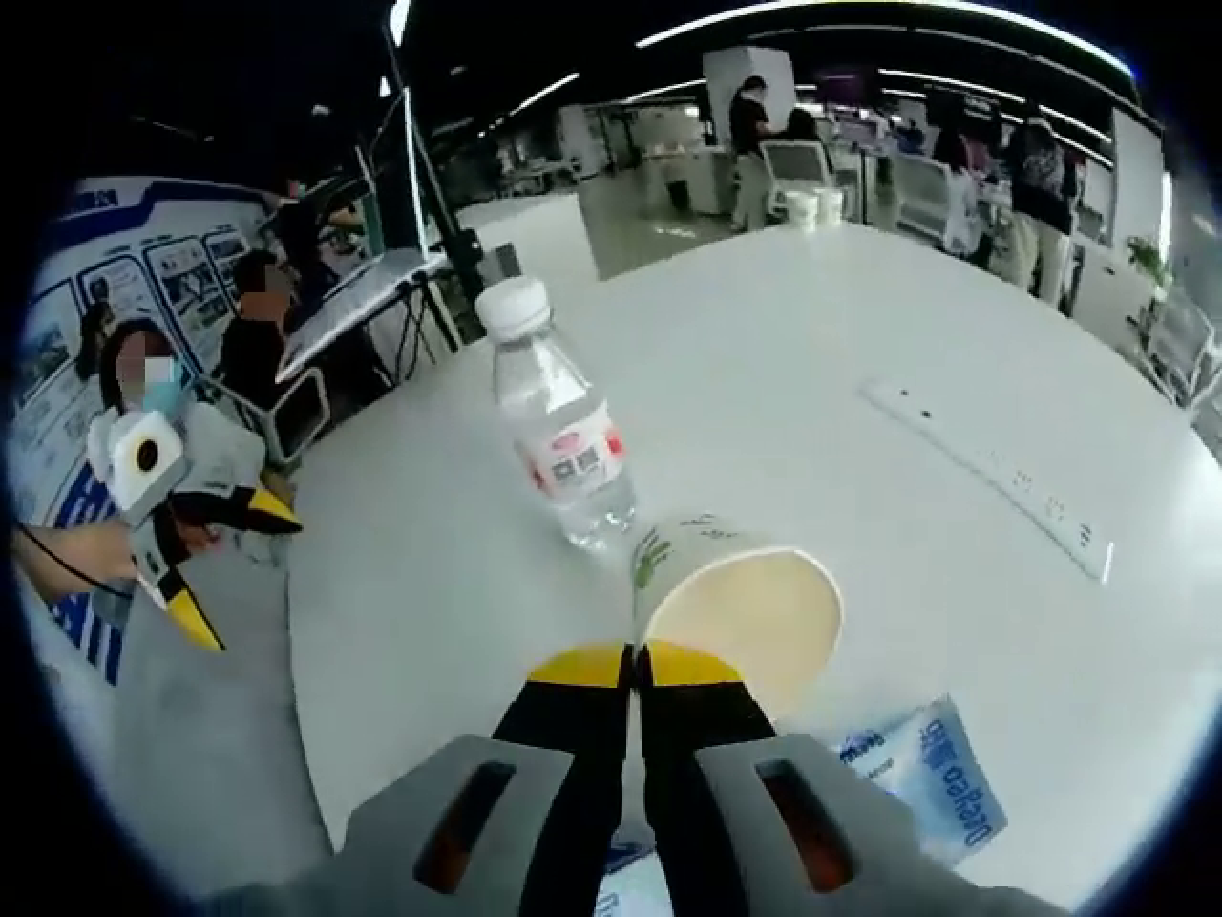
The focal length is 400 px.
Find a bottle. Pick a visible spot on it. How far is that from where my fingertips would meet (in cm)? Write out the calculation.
Where the fingertips would meet: pixel (665, 629), depth ≈ 12.8 cm
Bottle: pixel (566, 438), depth ≈ 19.0 cm
Forward = object depth - fingertip depth = 19.0 - 12.8 = 6.2 cm
Right of the fingertips ≈ -4.2 cm
Down from the fingertips ≈ -6.8 cm
Straight-line distance = √(forward² + right² + down²) = √(6.2² + (-4.2)² + (-6.8)²) = 10.1 cm
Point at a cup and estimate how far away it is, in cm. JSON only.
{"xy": [739, 597], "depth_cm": 10.6}
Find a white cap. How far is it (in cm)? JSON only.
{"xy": [516, 306], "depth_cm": 15.5}
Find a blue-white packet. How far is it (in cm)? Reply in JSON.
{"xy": [913, 746], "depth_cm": 12.8}
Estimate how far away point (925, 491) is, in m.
0.244
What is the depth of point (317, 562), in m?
0.306
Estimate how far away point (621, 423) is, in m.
0.356
